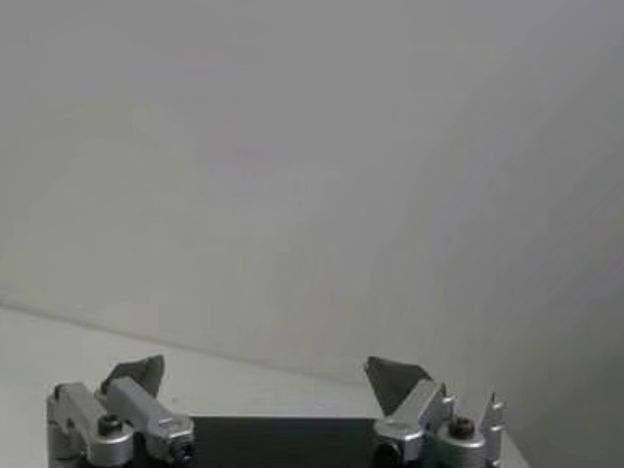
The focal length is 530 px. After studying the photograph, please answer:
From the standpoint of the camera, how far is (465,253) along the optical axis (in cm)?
58.1

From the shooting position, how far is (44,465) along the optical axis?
37.6cm

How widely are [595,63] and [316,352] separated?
40.1cm

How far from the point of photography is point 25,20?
0.56 m

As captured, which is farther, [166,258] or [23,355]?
[166,258]

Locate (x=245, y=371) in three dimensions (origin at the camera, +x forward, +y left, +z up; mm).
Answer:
(601, 77, -157)

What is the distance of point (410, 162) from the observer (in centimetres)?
56.5

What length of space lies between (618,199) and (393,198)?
0.22 meters

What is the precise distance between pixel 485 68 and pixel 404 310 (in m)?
0.26

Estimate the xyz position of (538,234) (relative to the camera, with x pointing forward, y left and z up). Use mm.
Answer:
(574, -228, 0)

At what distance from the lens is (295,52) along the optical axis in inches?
21.72

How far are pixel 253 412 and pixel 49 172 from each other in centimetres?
35.6

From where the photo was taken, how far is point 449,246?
1.902ft

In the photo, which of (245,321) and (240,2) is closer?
(240,2)

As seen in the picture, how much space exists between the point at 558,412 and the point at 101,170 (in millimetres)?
572

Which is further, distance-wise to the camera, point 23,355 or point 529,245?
point 529,245

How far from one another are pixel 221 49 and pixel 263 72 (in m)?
0.05

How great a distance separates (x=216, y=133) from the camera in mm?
572

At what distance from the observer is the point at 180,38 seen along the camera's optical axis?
0.56m

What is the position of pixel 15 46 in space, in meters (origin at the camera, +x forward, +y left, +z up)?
(0.569, 0.339, 0.216)

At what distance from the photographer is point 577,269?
580 millimetres
